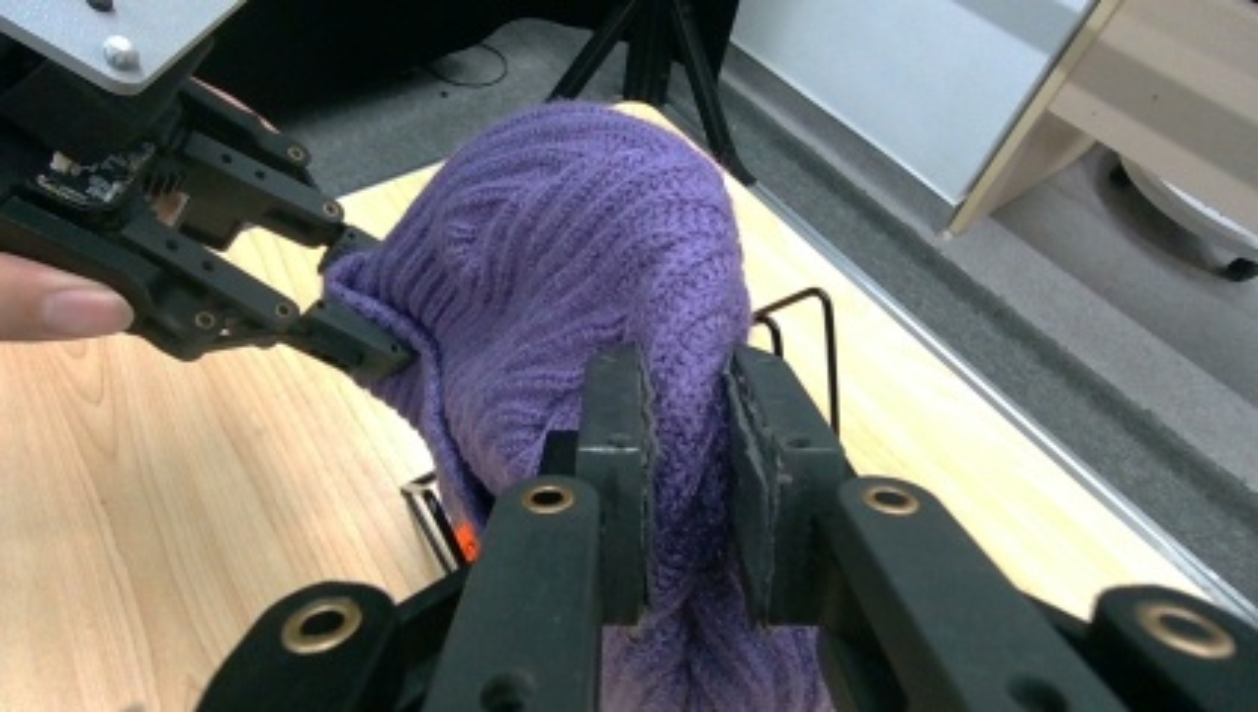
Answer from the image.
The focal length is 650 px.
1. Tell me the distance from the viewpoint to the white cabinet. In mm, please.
1293
